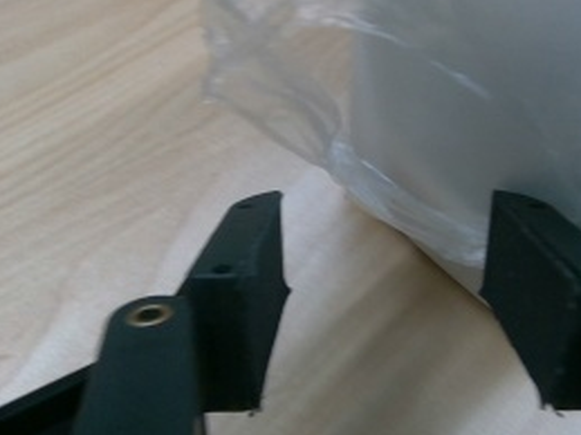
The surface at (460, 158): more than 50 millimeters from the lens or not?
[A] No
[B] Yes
B

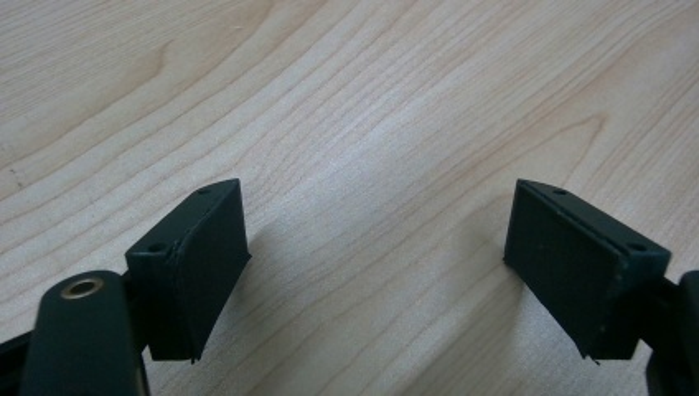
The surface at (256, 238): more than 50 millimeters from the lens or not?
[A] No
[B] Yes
B

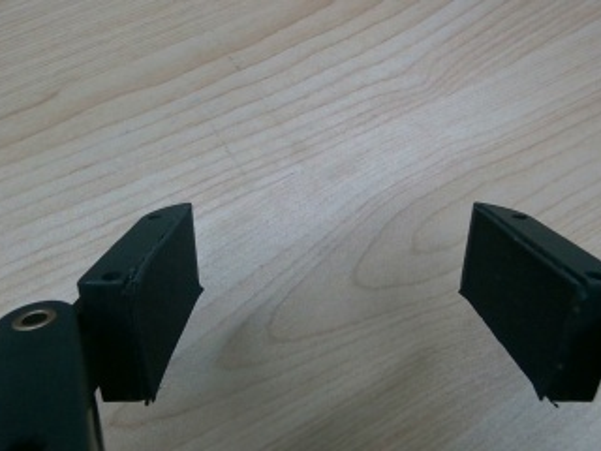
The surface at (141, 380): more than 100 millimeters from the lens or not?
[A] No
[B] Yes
A

